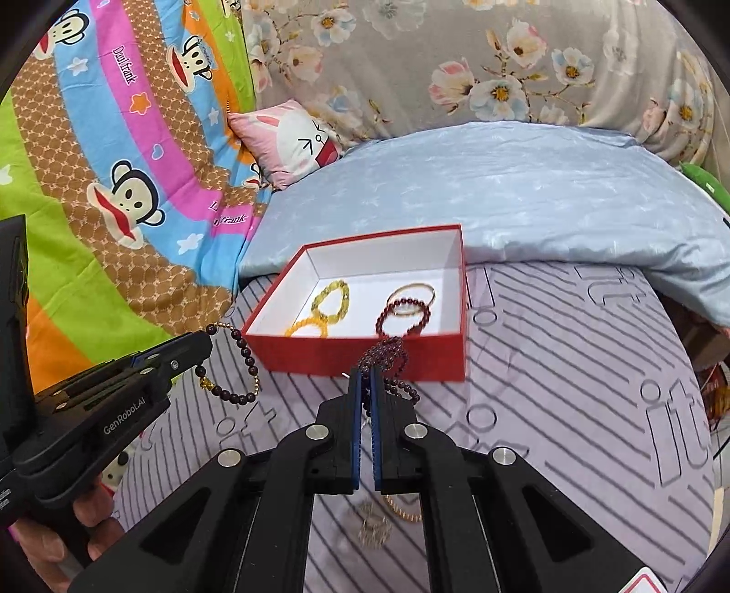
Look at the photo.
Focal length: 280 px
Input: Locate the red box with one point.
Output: [319, 356]
